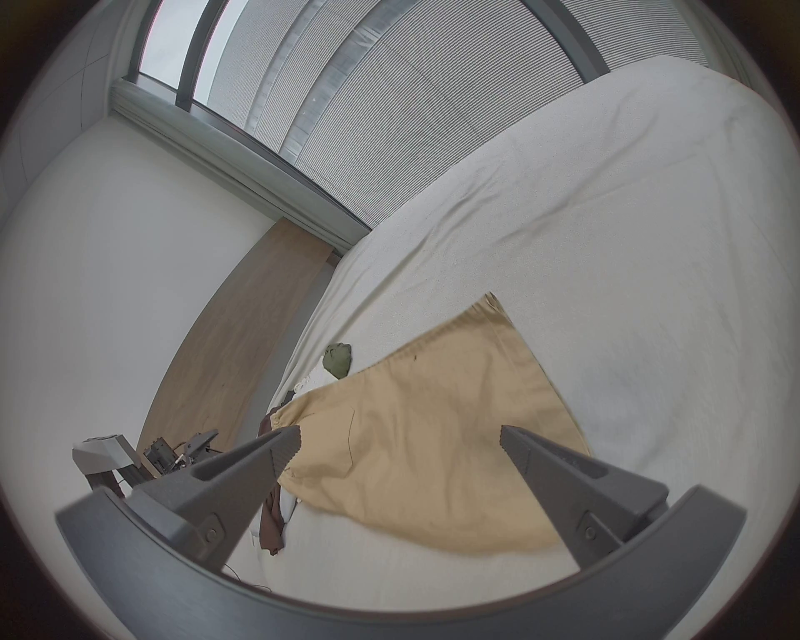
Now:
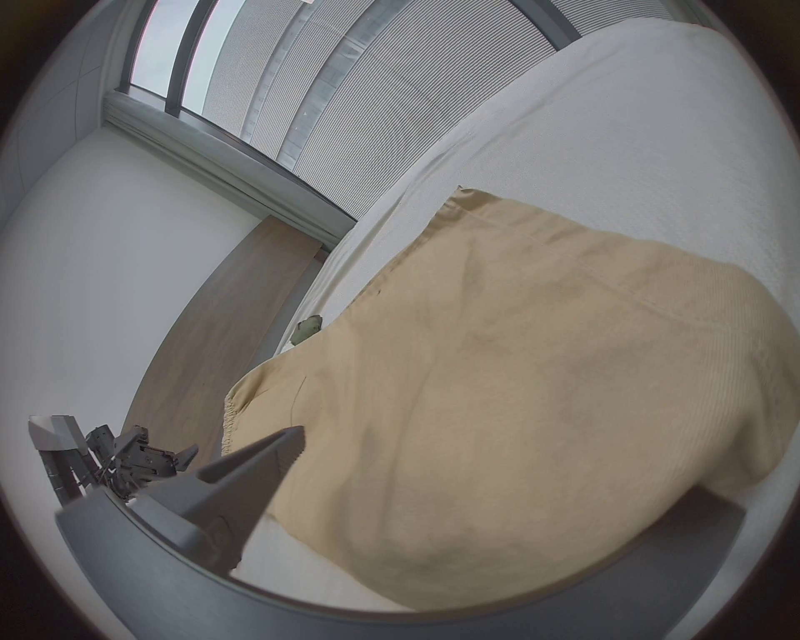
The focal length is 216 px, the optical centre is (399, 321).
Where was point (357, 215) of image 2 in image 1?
[367, 220]
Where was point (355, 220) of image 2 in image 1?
[367, 228]
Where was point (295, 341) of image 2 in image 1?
[332, 370]
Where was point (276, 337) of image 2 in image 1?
[290, 340]
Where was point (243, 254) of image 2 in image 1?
[257, 258]
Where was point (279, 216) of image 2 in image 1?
[292, 218]
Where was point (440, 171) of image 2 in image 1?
[464, 232]
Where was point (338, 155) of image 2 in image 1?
[354, 163]
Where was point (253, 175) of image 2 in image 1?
[268, 178]
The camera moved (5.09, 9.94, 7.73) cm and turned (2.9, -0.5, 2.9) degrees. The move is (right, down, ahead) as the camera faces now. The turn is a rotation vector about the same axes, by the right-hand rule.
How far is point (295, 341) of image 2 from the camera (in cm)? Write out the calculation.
Same point in image 1: (332, 370)
Lens distortion: small
Without the rotation = (332, 370) rotated by (-2.9, 0.5, -2.9) degrees = (336, 385)
Parallax in y = 385 - 341 = 44 px
Pixels from centre = 385 - 321 = 64 px
Depth = (focal length × move down - pixels from centre × move ahead) / parallax = (216 × 9.94 - 64 × 7.73) / 44 = (2147.04 - 494.72) / 44 = 1652.32 / 44 = 37.6 cm
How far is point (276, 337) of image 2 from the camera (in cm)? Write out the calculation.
Same point in image 1: (290, 340)
Lens distortion: too large to triangulate
Depth ≈ 93.2 cm
